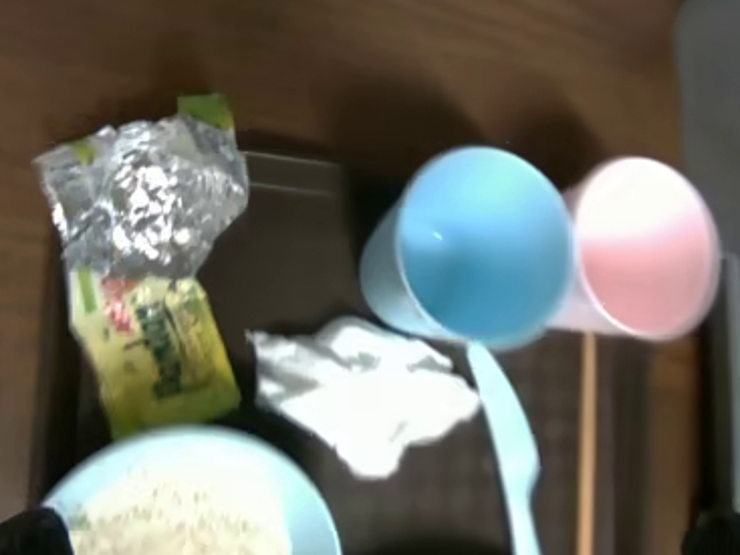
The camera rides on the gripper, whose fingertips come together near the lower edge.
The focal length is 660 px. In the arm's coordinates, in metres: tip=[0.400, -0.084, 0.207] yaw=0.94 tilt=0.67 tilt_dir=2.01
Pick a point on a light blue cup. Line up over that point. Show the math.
Light blue cup: pixel (468, 251)
Spot straight below the gripper: (225, 449)
Gap right in the image ~ 0.110 m
Gap up in the image ~ 0.088 m
Image right, in the arm's axes = (cos(yaw), sin(yaw)) = (cos(0.94), sin(0.94)) = (0.590, 0.808)
Image up, in the arm's axes = (-sin(yaw), cos(yaw)) = (-0.808, 0.590)
Move = gap right * image right + gap up * image up = 0.110 * (0.590, 0.808) + 0.088 * (-0.808, 0.590) = (-0.006, 0.141) m
Target = tip + move = (0.400, -0.084) + (-0.006, 0.141) = (0.394, 0.057) m
Length of the move = sqrt((-0.006)**2 + 0.141**2) = 0.141 m
Already lined up (within 0.02 m)? 0.141 >= 0.02, so no
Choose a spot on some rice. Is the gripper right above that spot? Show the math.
Rice: pixel (182, 547)
Spot straight below the gripper: (225, 449)
Gap right in the image ~ -0.012 m
Gap up in the image ~ -0.042 m
Image right, in the arm's axes = (cos(yaw), sin(yaw)) = (cos(0.94), sin(0.94)) = (0.590, 0.808)
Image up, in the arm's axes = (-sin(yaw), cos(yaw)) = (-0.808, 0.590)
Move = gap right * image right + gap up * image up = -0.012 * (0.590, 0.808) + (-0.042) * (-0.808, 0.590) = (0.027, -0.034) m
Target = tip + move = (0.400, -0.084) + (0.027, -0.034) = (0.427, -0.118) m
Length of the move = sqrt(0.027**2 + (-0.034)**2) = 0.043 m
Lined up (within 0.02 m)? 0.043 >= 0.02, so no
